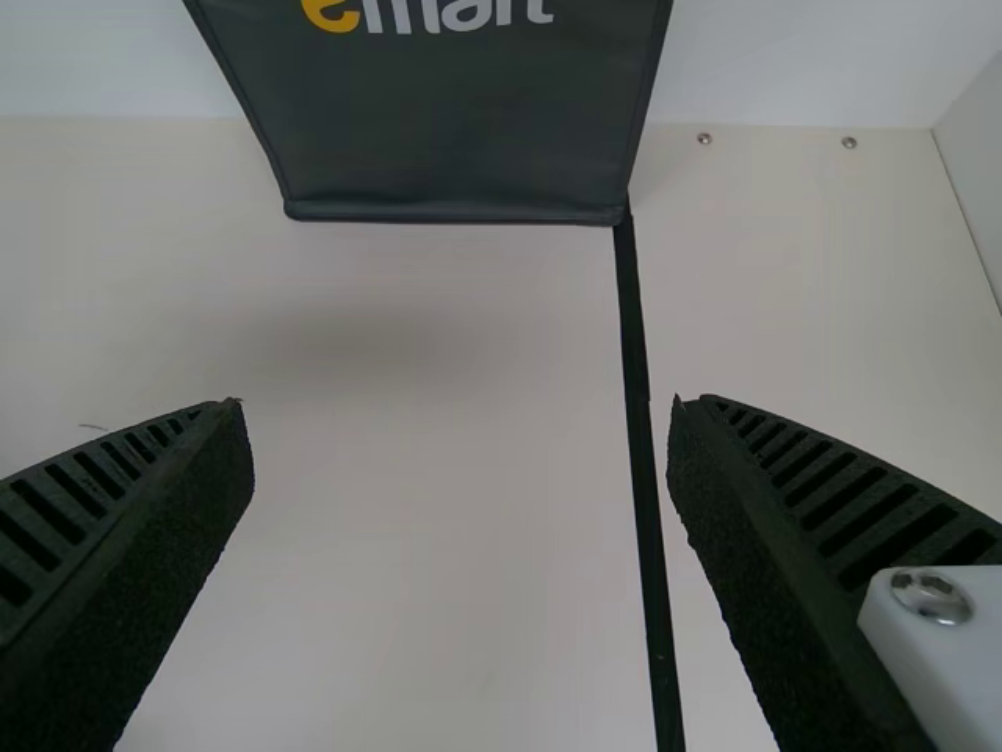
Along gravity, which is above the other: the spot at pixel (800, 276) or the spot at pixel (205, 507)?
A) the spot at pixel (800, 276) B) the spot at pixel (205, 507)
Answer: B
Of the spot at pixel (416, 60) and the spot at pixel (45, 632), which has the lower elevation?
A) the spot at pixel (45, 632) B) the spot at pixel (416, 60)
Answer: B
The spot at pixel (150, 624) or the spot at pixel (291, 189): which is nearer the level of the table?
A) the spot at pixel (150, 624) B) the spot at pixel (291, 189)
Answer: B
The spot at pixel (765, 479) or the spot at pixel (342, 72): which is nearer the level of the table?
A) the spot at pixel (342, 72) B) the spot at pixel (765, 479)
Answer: A
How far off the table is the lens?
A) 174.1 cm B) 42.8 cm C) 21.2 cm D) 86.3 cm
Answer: B
